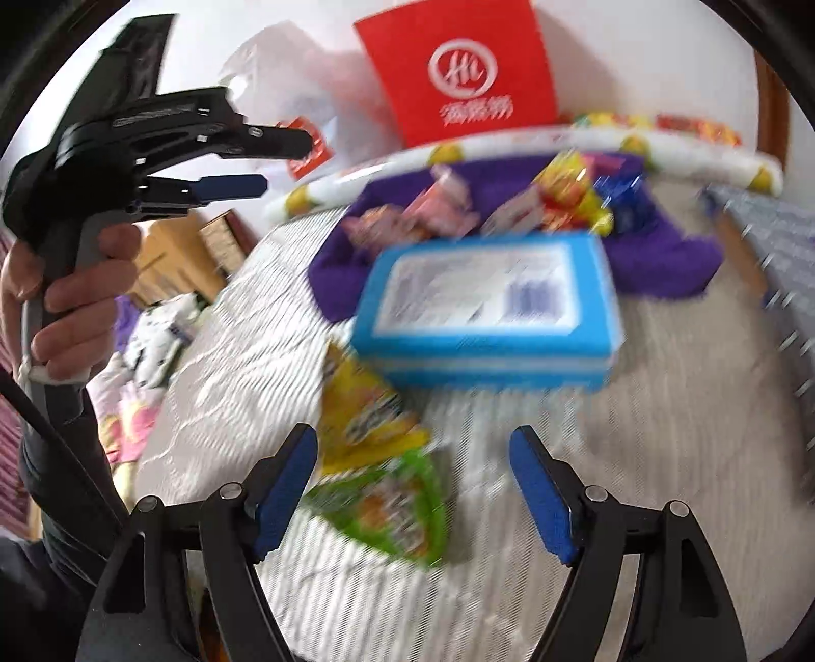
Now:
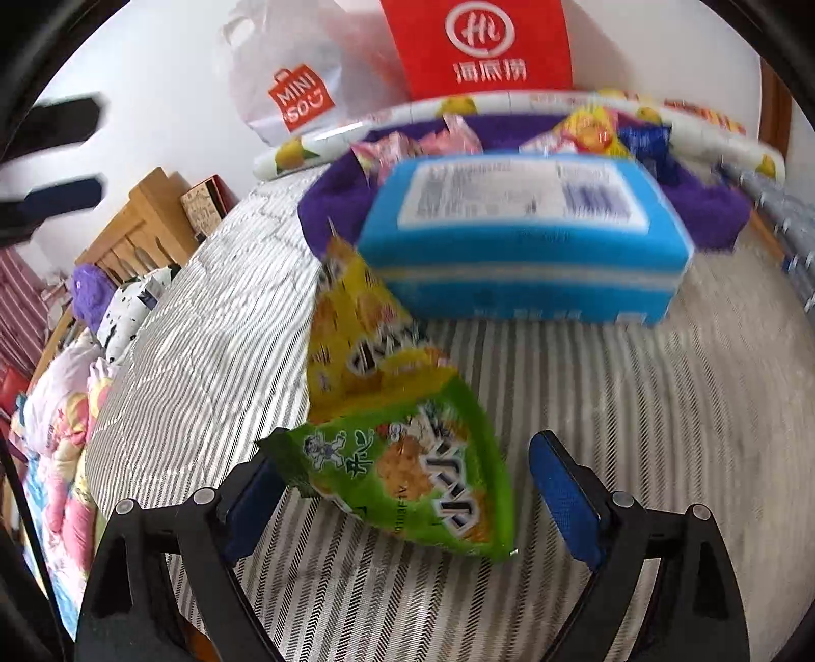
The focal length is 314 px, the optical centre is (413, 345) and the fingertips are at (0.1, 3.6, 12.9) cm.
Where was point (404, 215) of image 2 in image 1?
[379, 322]
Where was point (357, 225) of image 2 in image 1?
[353, 302]
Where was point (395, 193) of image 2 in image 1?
[374, 293]
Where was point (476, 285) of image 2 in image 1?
[439, 372]
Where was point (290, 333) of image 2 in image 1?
[309, 391]
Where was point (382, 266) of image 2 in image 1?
[368, 357]
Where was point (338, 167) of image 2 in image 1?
[336, 238]
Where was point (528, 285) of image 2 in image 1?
[477, 373]
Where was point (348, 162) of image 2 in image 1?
[342, 237]
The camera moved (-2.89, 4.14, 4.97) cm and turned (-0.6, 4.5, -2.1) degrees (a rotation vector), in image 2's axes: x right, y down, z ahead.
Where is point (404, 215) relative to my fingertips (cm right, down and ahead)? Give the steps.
Same point in image 1: (379, 322)
Lens distortion: small
Corrected for the turn = (379, 322) rotated by (0.6, -4.5, 2.1) degrees = (355, 317)
Disparity in y = 317 - 215 = 102 px
Pixels from centre = 317 - 345 = -28 px
Depth = (focal length * move down - pixels from centre * move ahead) / disparity = (314 * 4.14 - (-28) * 4.97) / 102 = (1299.96 - (-139.16)) / 102 = 1439.12 / 102 = 14.1 cm
Right of the camera ~ -0.4 cm
Down from the camera ~ -6.2 cm
From the fingertips = (right, down, depth) - fingertips = (-0.4, -6.2, 14.1) - (0.1, 3.6, 12.9) = (-0.5, -9.8, 1.2) cm
Between the fingers? no
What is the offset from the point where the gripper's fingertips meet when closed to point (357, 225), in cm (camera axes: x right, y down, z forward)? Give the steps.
Same point in image 1: (353, 302)
Lens distortion: too large to triangulate
Depth ~ 21.8 cm
Right of the camera ~ -4.2 cm
Down from the camera ~ -8.9 cm
From the fingertips = (right, down, depth) - fingertips = (-4.2, -8.9, 21.8) - (0.1, 3.6, 12.9) = (-4.3, -12.5, 8.9) cm
Between the fingers? no
